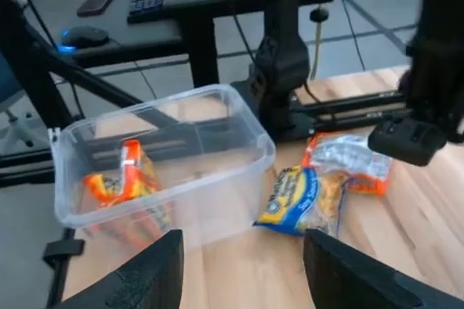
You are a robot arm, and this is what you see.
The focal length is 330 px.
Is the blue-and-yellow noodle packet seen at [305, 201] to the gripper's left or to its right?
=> right
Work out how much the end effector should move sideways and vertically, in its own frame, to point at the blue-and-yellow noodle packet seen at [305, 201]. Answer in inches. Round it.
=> right 4 inches, then down 5 inches
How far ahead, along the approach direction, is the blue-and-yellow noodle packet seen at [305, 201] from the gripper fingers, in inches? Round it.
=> 12 inches
